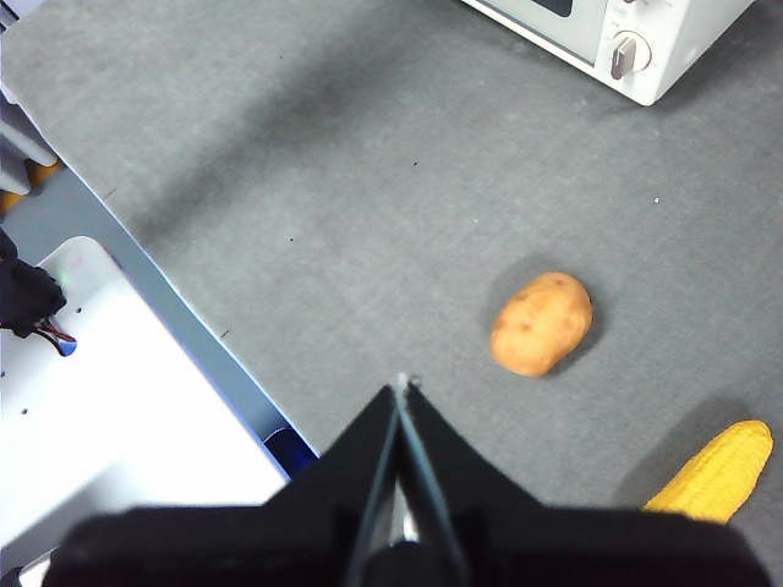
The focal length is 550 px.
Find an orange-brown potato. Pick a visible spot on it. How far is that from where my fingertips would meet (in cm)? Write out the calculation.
Where the fingertips would meet: pixel (400, 397), depth ≈ 13.4 cm
Orange-brown potato: pixel (545, 321), depth ≈ 41.7 cm
Ahead = object depth − fingertip depth = 41.7 − 13.4 = 28.3 cm
Right of the fingertips ≈ 10.9 cm
Down from the fingertips ≈ -0.4 cm
Total distance = √(ahead² + right² + down²) = √(28.3² + 10.9² + (-0.4)²) = 30.3 cm
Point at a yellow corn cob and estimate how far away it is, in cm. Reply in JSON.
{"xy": [716, 482], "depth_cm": 37.3}
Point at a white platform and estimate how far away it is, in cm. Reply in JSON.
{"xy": [115, 427], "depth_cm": 49.6}
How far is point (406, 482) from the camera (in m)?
0.109
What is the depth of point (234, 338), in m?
0.513
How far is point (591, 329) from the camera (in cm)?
46.7
